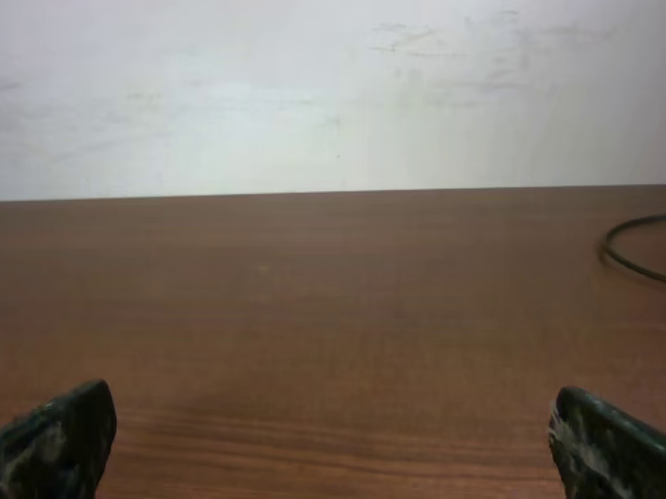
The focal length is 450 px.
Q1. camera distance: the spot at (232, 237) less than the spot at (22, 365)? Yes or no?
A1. no

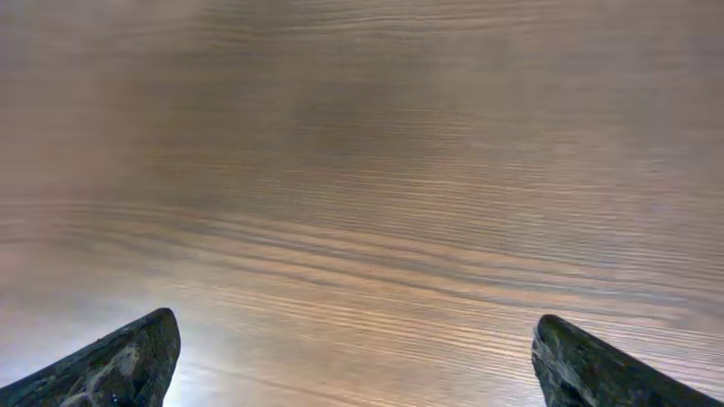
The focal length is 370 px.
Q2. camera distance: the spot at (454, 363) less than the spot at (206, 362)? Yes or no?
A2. yes

